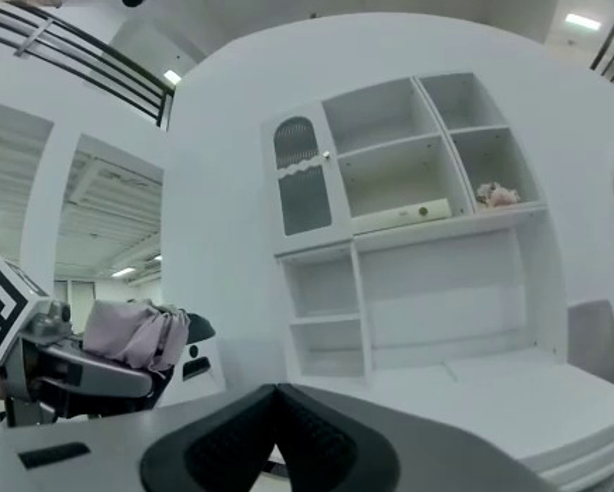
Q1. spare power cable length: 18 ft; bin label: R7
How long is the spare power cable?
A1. 18 ft

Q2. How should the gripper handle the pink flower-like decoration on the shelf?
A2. Gently, with a light grip so it isn't crushed

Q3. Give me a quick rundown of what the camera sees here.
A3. A white desk with a tall hutch of mostly empty shelves stands against a white wall, seen through a wide, distorted lens. On the left, pinkish-grey fabric is draped over some grey and black equipment, with large openings in the wall behind it. The black gripper is at the bottom of the frame.

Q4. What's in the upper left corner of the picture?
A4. It's a dark railing with several parallel bars.

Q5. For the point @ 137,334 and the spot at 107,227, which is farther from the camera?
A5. The spot at 107,227

